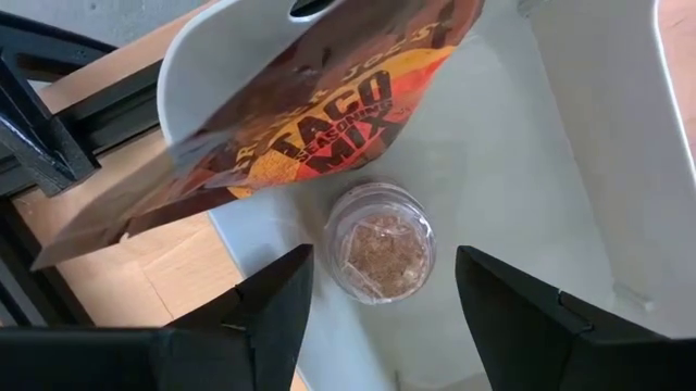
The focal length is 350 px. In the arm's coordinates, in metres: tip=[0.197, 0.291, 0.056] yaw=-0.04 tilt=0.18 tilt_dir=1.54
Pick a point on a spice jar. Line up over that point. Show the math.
Spice jar: pixel (377, 232)
Spot straight below the gripper: (382, 254)
Error right in the image: about -0.002 m
Error up in the image: about 0.007 m
Image right, in the arm's axes = (cos(yaw), sin(yaw)) = (cos(-0.04), sin(-0.04)) = (0.999, -0.040)
Image up, in the arm's axes = (-sin(yaw), cos(yaw)) = (0.040, 0.999)
Move = error right * image right + error up * image up = -0.002 * (0.999, -0.040) + 0.007 * (0.040, 0.999) = (-0.002, 0.007) m
New position = tip + move = (0.197, 0.291) + (-0.002, 0.007) = (0.195, 0.298) m
Distance to move = sqrt((-0.002)^2 + 0.007^2) = 0.007 m
Lined up already (within 0.02 m)? 0.007 < 0.02, so yes
